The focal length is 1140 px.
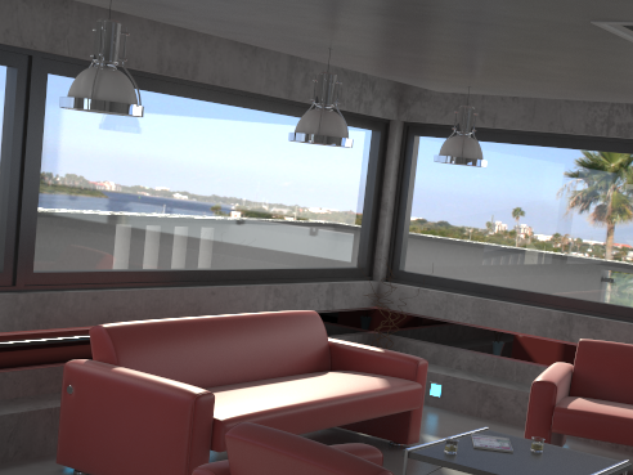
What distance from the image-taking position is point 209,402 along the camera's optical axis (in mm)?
6201

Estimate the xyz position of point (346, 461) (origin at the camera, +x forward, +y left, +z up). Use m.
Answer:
(4.15, -0.11, -0.82)

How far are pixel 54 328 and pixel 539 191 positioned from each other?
179 inches

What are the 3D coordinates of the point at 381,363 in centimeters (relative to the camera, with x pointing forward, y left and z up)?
(826, -47, -92)

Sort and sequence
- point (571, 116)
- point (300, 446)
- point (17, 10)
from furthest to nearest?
point (571, 116)
point (17, 10)
point (300, 446)

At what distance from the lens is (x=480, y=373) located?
10042 millimetres

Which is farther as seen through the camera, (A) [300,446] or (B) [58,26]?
(B) [58,26]

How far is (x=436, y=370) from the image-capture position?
10017 millimetres

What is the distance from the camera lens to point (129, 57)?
769cm

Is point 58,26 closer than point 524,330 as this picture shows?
Yes

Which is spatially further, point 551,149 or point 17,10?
point 551,149

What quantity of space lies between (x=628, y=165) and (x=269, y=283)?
314cm

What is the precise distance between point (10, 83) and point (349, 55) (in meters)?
2.08

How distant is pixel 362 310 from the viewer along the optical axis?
10470mm

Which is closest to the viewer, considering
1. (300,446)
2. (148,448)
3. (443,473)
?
(300,446)

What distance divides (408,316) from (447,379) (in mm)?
887

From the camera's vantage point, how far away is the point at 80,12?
7.30m

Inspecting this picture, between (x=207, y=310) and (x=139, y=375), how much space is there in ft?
7.39

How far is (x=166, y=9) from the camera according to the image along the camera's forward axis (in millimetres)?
5889

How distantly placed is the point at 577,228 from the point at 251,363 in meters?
3.49

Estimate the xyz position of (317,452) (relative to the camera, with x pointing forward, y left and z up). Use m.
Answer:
(4.25, 0.00, -0.81)

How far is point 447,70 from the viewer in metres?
7.33

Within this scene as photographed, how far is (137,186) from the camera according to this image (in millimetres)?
8098
